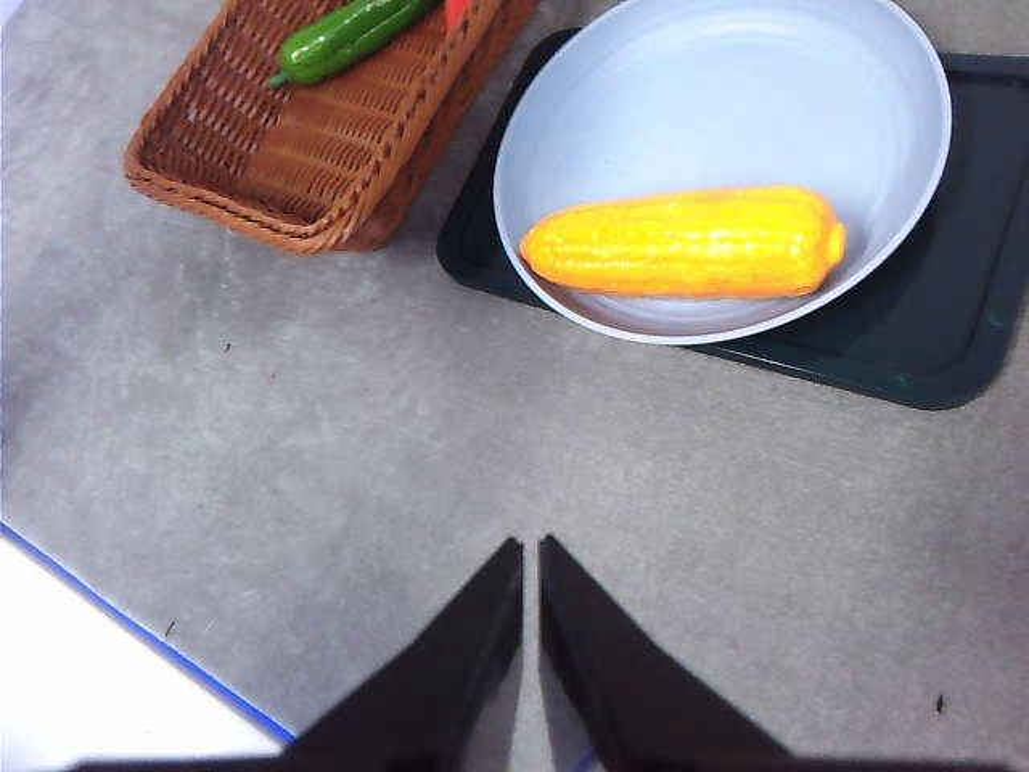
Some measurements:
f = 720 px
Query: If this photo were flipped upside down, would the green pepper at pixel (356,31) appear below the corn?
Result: yes
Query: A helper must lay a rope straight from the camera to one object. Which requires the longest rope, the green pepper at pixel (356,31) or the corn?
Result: the green pepper
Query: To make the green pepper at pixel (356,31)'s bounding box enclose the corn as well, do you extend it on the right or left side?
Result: right
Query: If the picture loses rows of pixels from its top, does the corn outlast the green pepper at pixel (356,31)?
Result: yes
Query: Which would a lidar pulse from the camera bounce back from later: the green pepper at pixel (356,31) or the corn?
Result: the green pepper
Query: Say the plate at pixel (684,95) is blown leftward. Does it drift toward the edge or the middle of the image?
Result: the middle
